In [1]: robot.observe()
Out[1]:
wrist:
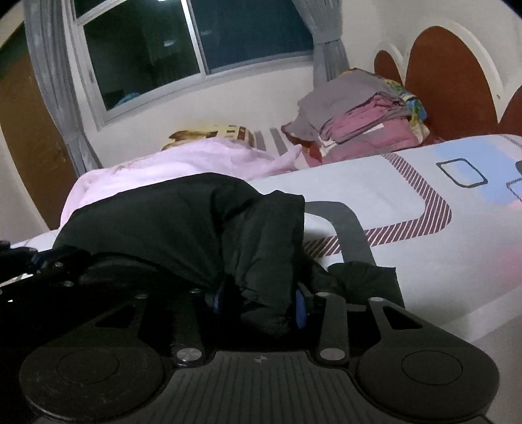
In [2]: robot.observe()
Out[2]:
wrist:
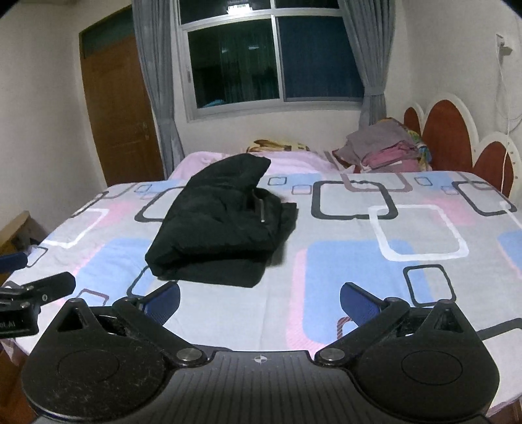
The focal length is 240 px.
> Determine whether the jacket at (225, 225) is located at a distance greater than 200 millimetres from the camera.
Yes
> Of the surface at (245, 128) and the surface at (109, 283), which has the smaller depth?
surface at (109, 283)
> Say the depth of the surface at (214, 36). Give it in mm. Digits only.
1657
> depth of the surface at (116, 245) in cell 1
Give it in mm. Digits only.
153
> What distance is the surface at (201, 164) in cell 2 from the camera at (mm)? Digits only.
1403
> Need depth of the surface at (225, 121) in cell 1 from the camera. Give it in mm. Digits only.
1501
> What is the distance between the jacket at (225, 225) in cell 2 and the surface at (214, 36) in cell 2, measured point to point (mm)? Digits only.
2162
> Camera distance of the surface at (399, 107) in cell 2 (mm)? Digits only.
1770
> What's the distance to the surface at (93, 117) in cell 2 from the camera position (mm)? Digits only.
1967
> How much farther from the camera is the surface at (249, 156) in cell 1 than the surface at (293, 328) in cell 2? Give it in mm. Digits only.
306
